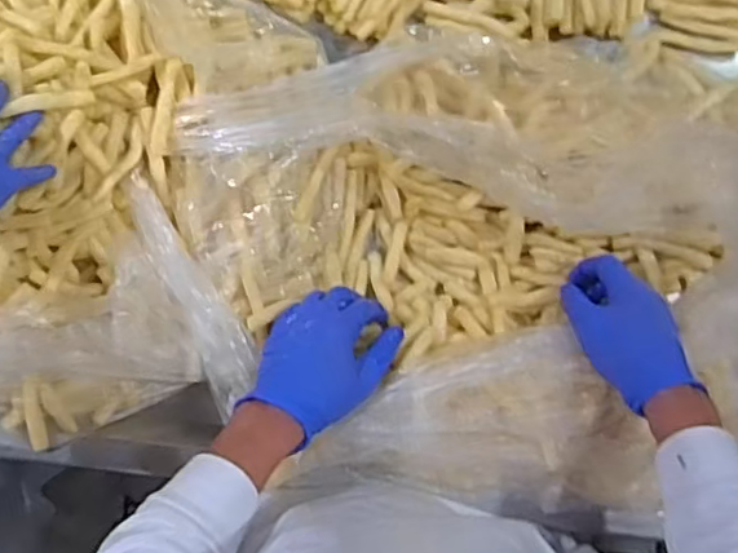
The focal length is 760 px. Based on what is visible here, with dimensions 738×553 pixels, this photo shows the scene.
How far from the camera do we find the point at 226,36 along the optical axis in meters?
0.728

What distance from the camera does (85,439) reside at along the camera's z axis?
0.662 m

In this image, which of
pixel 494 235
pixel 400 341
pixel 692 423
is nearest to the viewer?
pixel 692 423

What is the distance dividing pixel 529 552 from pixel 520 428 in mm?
102

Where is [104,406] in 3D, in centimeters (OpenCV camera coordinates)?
(-23.4, 11.3, 65.9)

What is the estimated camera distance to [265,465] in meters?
0.555

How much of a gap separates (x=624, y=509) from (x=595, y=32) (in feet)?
1.503

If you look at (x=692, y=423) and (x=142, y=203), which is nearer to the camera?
(x=692, y=423)

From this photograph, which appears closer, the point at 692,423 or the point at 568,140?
the point at 692,423

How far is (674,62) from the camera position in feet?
2.549

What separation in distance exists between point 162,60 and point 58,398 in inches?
12.81

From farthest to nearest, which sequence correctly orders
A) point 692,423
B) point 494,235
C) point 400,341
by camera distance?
1. point 494,235
2. point 400,341
3. point 692,423

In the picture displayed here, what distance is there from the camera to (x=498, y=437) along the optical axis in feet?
2.131

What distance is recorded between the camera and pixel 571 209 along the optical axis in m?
0.693

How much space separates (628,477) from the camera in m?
0.676

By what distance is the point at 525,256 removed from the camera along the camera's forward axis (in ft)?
2.393

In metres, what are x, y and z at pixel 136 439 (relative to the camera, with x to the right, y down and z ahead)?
(-0.210, 0.146, 0.678)

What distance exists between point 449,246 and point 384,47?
199 millimetres

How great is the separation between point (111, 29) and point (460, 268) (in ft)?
1.339

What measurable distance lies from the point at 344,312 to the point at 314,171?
0.464ft

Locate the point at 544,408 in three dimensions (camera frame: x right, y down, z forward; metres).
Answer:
(0.143, 0.108, 0.654)

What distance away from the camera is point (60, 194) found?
660 millimetres

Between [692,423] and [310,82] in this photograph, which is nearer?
[692,423]
